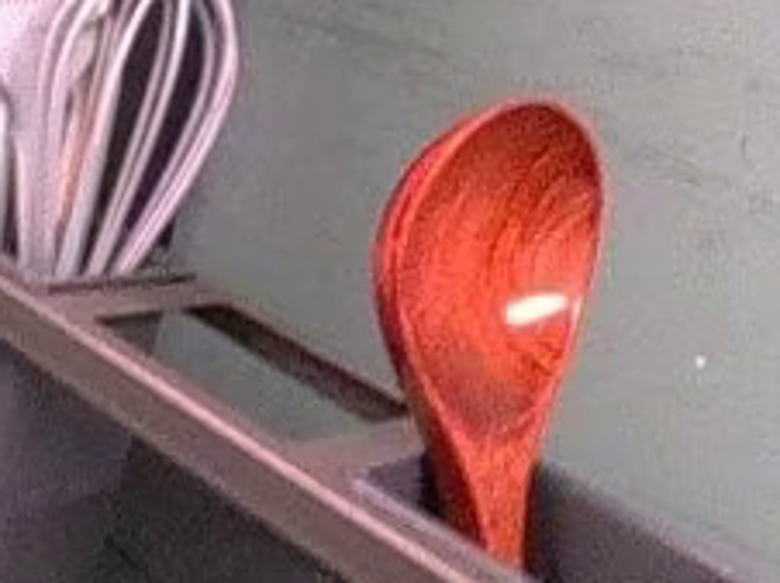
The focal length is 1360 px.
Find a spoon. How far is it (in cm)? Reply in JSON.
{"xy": [488, 236], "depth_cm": 27.5}
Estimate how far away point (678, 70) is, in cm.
80.2
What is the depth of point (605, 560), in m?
0.265
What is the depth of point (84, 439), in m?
0.338
